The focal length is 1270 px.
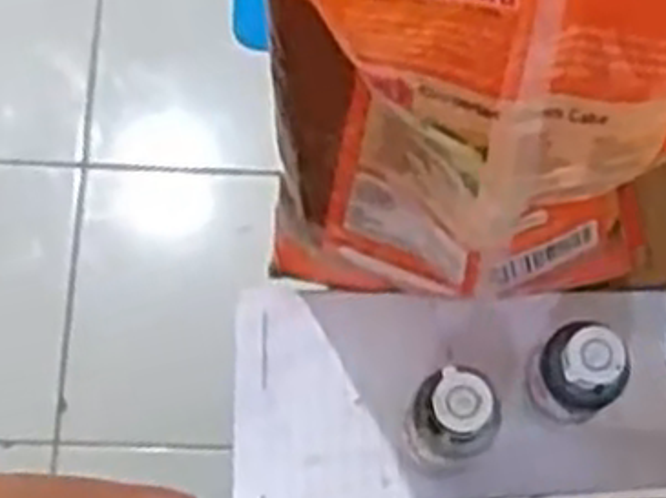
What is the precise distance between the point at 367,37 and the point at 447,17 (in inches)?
1.07

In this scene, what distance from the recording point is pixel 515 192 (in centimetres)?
41.9

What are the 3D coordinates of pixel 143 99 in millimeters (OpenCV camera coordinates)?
(-227, -180, 1548)

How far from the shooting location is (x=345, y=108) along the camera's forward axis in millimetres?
456

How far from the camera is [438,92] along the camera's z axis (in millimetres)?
395

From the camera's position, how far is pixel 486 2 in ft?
1.187

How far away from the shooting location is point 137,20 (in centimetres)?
152.9

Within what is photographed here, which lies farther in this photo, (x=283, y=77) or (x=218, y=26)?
(x=218, y=26)

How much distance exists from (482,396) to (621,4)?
0.172 metres

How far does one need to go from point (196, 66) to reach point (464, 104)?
117.6 cm

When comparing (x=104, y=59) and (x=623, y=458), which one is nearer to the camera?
(x=623, y=458)

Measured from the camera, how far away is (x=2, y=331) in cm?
148.5

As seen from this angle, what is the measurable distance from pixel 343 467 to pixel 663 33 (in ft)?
0.822

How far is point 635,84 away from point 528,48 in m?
0.036

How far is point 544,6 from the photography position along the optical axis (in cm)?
37.0

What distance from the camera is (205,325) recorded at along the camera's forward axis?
58.82 inches

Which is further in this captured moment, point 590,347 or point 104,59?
point 104,59

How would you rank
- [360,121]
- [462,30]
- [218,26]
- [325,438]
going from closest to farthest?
[462,30] < [360,121] < [325,438] < [218,26]

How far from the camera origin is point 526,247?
498mm

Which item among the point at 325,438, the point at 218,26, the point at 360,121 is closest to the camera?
the point at 360,121

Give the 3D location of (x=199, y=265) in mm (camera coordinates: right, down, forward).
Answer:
(-154, 19, 1481)

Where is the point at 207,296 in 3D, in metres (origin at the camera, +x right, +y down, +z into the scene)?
(-0.146, 0.055, 1.487)

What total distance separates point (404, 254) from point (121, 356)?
3.426 feet
